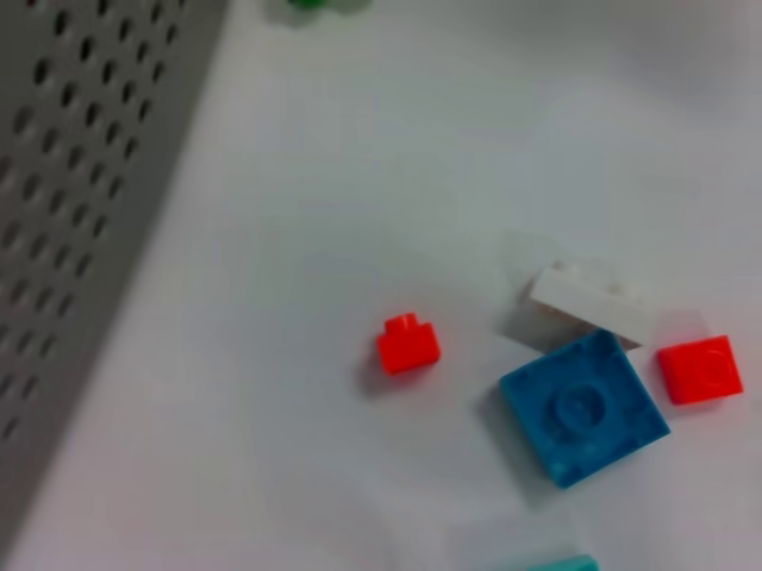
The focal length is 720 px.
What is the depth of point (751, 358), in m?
0.20
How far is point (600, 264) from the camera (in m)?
0.20
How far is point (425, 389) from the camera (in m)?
0.20
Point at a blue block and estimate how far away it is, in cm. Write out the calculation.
Position in the image: (580, 401)
Edges: (554, 352), (613, 461)
Span in the image = sqrt((613 - 554)**2 + (461 - 352)**2) = 124 px
True span ~ 3.1 cm
Distance from the camera = focal length * true span / span in the image = 720 * 3.1 / 124 = 18.0 cm
